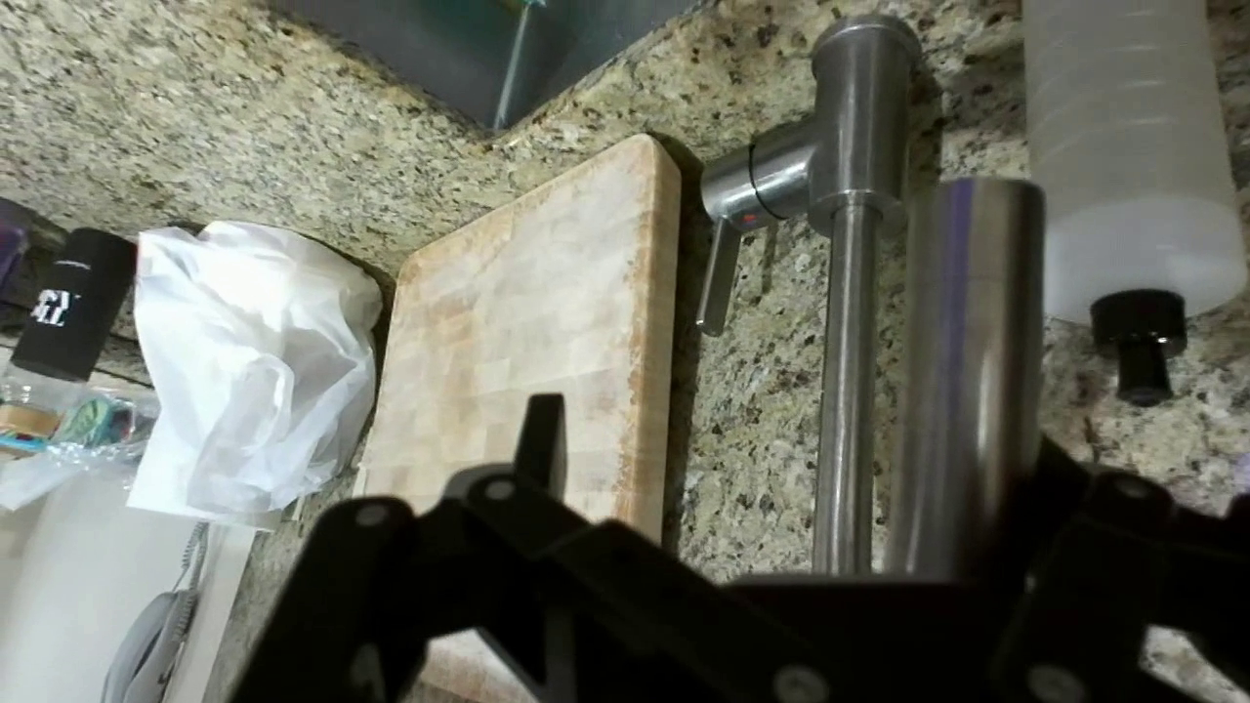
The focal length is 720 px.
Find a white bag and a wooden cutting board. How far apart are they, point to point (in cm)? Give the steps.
White bag: at (258, 309), depth ≈ 71.7 cm
Wooden cutting board: at (535, 294), depth ≈ 53.5 cm
Difference in the image plane ≈ 30.1 cm
Depth difference = 71.7 - 53.5 = 18.2 cm
Total distance = sqrt(difference in the image plane^2 + depth difference^2) = sqrt(30.1^2 + 18.2^2) = 35.2 cm
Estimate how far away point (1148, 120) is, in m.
0.249
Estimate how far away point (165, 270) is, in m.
0.717
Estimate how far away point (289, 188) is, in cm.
64.5
